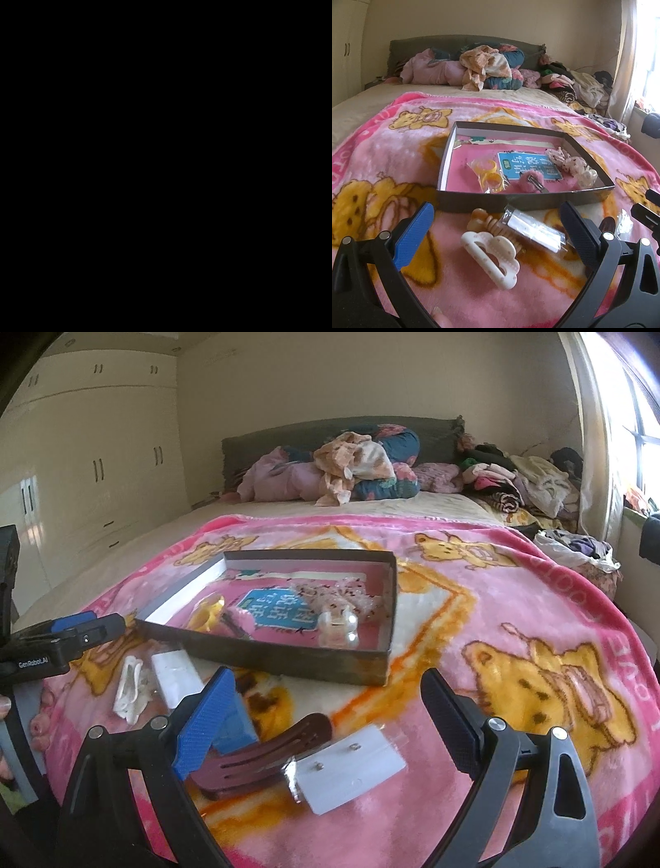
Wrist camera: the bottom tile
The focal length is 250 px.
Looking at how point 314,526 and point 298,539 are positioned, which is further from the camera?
point 314,526

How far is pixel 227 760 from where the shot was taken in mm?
139

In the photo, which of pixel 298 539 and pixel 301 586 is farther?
pixel 298 539

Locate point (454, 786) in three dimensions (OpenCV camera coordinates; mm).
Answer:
(81, 118, 115)

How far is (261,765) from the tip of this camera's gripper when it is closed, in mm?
89

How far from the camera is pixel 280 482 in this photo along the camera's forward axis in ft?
4.295

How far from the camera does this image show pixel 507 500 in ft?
3.733

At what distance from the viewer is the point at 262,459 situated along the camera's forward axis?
5.824 feet

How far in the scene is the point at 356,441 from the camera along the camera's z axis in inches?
43.87

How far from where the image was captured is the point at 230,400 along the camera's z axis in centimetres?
186.6

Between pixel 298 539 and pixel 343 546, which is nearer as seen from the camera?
pixel 343 546

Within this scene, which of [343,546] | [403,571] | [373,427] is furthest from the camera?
[373,427]

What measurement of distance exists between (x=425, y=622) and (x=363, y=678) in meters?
0.114

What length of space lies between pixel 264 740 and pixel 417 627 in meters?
0.195

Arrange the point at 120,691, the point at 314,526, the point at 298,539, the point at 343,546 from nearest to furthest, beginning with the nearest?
1. the point at 120,691
2. the point at 343,546
3. the point at 298,539
4. the point at 314,526

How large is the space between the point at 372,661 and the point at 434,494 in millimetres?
1457

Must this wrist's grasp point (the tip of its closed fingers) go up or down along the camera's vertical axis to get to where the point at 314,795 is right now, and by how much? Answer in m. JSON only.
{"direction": "down", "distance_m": 0.079}

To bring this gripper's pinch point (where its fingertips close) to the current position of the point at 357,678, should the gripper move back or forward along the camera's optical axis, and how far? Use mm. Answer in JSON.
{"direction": "forward", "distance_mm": 73}

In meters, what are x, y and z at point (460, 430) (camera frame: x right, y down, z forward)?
(1.049, -1.360, 1.459)

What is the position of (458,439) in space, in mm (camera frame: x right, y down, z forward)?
(1021, -1280, 1485)

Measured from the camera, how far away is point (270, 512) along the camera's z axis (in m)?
1.094

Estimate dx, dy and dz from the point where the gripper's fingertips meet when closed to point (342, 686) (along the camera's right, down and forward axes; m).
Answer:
(0.011, 0.034, 0.078)

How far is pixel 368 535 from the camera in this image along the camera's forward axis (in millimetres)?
580

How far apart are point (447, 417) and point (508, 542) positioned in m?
1.884

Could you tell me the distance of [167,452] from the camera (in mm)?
2064

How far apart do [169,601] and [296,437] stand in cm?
206.9

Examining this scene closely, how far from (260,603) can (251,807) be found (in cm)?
25.4
